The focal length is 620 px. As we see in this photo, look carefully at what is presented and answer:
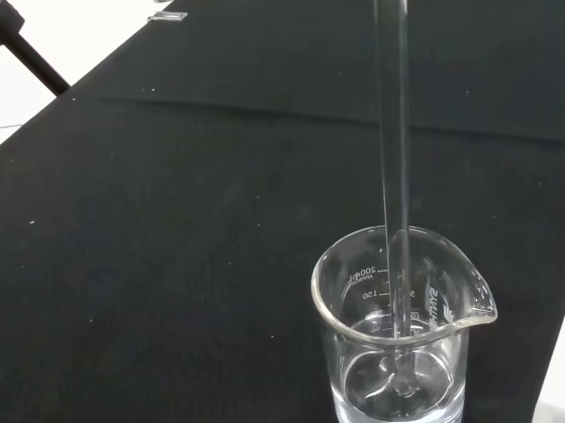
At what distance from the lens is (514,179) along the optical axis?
0.444 metres

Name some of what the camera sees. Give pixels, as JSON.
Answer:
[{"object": "small glass beaker", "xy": [400, 352]}, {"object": "clear glass rod", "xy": [392, 150]}]

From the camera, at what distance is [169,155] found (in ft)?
1.719

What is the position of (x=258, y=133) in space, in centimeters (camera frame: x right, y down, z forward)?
(-2.1, -6.7, 53.3)

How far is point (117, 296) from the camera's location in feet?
1.335

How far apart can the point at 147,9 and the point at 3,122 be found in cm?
99.9

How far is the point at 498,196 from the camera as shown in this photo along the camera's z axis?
432mm

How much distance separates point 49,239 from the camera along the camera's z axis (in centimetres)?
46.0

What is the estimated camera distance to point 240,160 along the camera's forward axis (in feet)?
1.663

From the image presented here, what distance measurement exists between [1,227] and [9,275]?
0.191 feet

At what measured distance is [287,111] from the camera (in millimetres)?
554

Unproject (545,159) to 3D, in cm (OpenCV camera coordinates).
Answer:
(19.4, -3.9, 45.6)

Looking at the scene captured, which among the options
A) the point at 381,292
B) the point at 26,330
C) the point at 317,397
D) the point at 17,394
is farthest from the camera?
the point at 26,330

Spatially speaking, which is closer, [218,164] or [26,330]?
[26,330]

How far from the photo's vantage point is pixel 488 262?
0.387 m

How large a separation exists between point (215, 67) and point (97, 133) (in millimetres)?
144

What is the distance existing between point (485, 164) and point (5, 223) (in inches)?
14.45

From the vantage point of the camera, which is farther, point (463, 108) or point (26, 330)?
point (463, 108)
